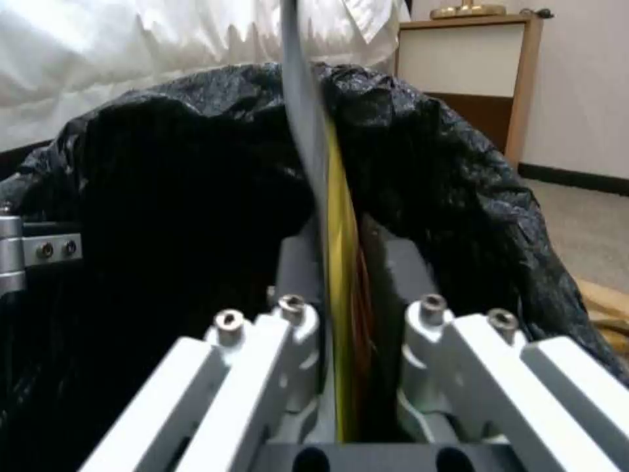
Q1. Can you tell how far the surface at (570, 128) is from the camera?
(a) 3976 millimetres
(b) 2135 millimetres
(c) 1146 millimetres
(d) 615 millimetres
A1. (c)

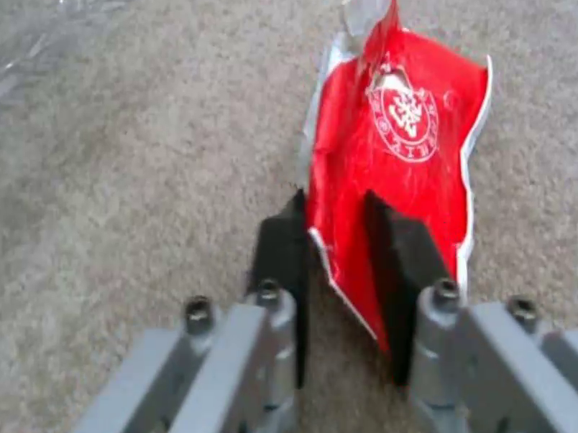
Q2. Can you tell how far the surface at (213, 65) is from the camera?
(a) 217 millimetres
(b) 335 millimetres
A2. (a)

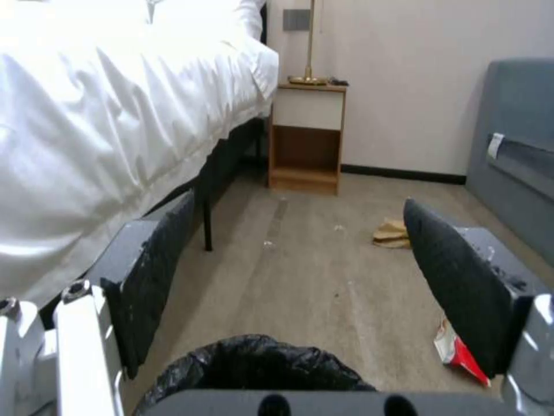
Q3. Can you tell how far the surface at (64, 111) is from the camera?
(a) 234 millimetres
(b) 328 millimetres
A3. (b)

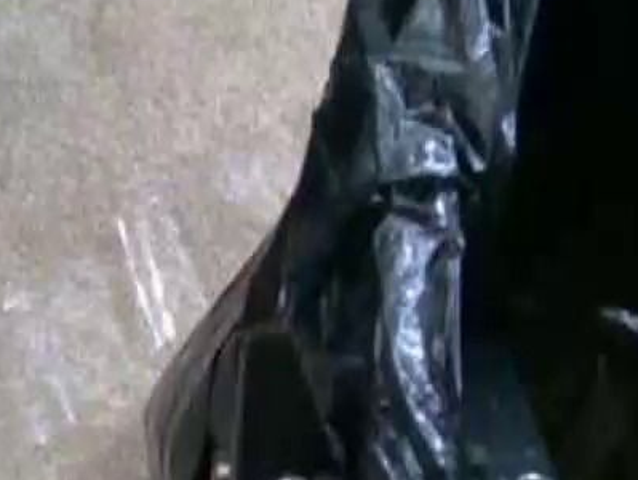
Q4. Can you tell how far the surface at (360, 80) is from the camera?
(a) 17 millimetres
(b) 126 millimetres
(c) 34 millimetres
(d) 65 millimetres
A4. (b)

